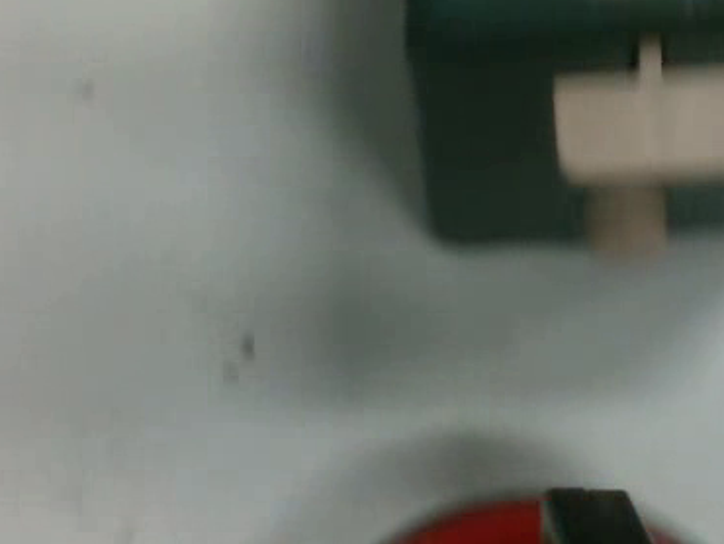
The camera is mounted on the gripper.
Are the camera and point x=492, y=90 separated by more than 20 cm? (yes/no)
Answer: Yes
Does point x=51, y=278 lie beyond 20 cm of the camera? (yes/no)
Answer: Yes
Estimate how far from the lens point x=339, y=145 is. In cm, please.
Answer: 47.5 cm
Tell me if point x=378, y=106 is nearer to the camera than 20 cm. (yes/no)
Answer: No
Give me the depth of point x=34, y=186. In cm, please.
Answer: 48.9 cm
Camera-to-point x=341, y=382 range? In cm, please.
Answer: 44.3 cm
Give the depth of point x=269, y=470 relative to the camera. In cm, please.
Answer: 43.5 cm
